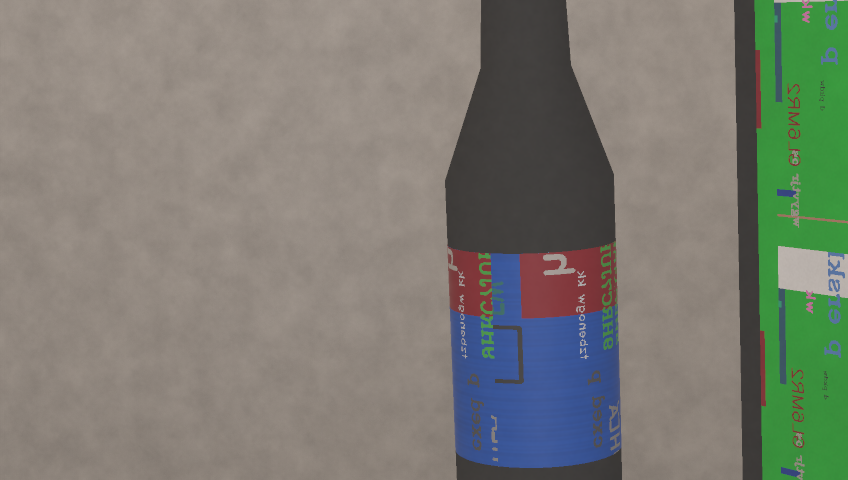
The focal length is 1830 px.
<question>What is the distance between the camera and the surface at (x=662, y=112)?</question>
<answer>2.9 metres</answer>
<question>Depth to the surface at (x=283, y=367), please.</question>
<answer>3.0 metres</answer>
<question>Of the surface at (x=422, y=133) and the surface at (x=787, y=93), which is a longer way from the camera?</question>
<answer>the surface at (x=422, y=133)</answer>
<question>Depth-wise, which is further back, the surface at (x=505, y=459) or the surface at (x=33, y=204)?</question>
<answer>the surface at (x=33, y=204)</answer>
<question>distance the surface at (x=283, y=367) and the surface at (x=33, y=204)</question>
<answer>0.5 metres</answer>
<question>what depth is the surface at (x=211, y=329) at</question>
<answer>3.0 metres</answer>
